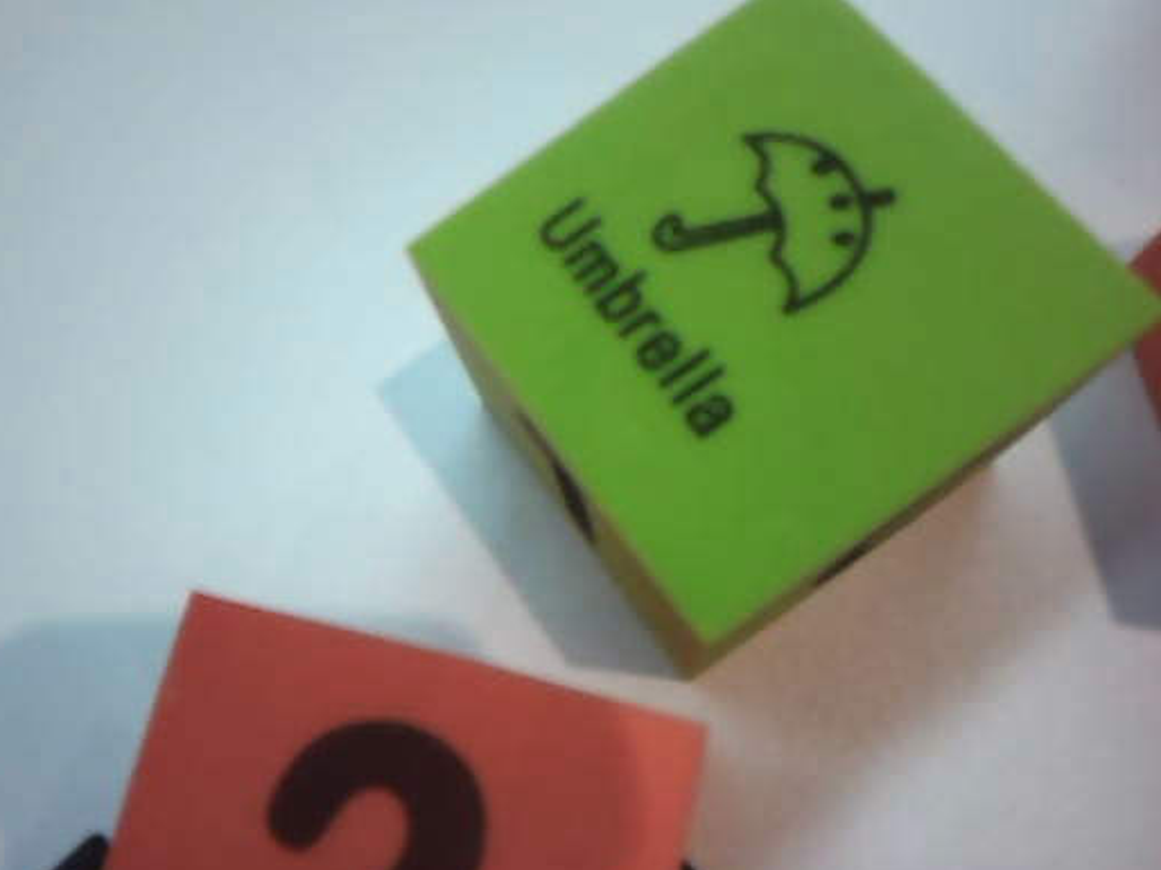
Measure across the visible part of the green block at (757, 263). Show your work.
Actual size ≈ 5.0 cm
Opposite edges: (628, 89), (931, 497)
Size in pixels = √((931 - 628)² + (497 - 89)²) = 508 px
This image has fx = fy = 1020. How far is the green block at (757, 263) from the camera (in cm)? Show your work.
Depth = focal length · actual size / size in pixels = 1020 · 5.0 / 508 = 10.0 cm
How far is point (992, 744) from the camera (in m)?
0.129
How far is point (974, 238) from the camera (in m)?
0.095
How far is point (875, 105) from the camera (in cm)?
10.0
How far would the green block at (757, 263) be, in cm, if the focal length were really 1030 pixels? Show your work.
Depth = focal length · actual size / size in pixels = 1030 · 5.0 / 508 = 10.1 cm
